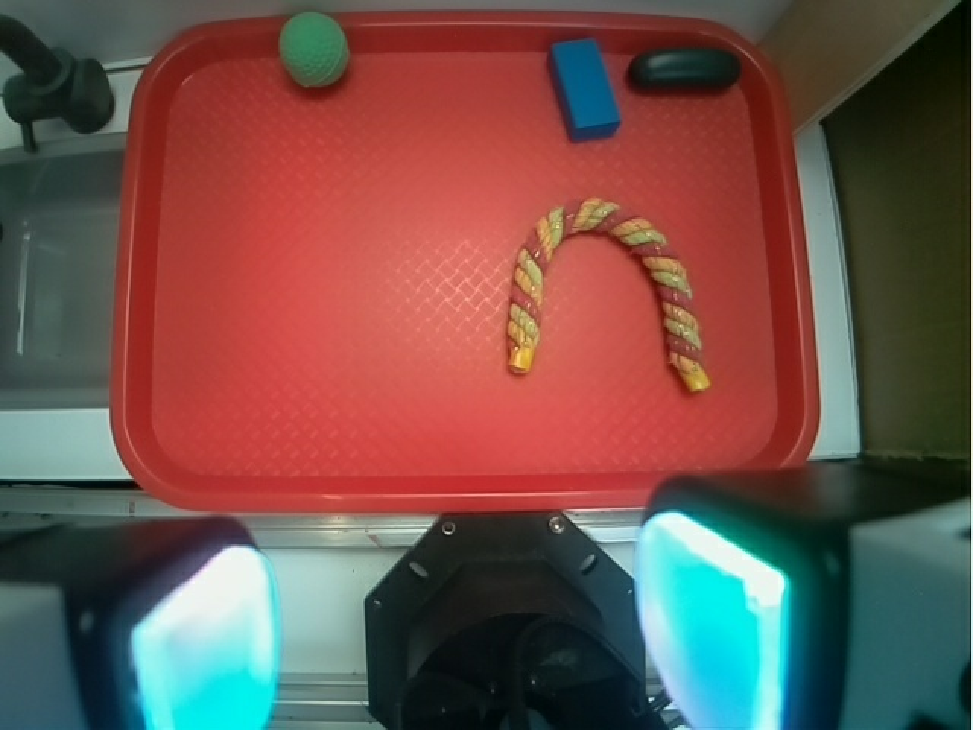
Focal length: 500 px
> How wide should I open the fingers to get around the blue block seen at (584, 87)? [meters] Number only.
0.033
